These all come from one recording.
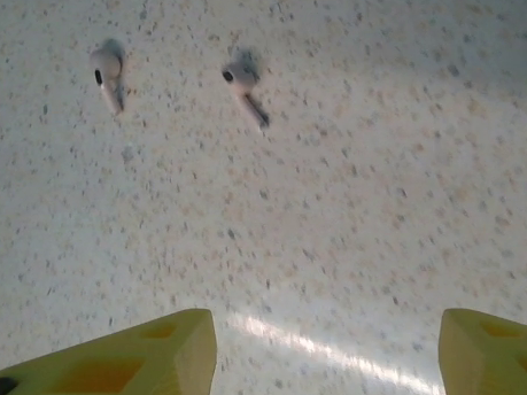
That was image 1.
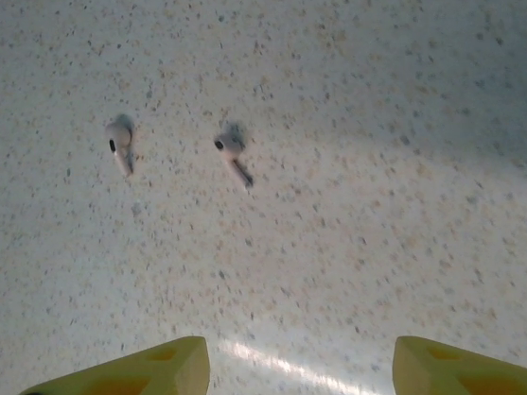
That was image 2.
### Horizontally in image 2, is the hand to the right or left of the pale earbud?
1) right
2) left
1)

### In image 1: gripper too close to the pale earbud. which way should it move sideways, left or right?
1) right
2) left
1)

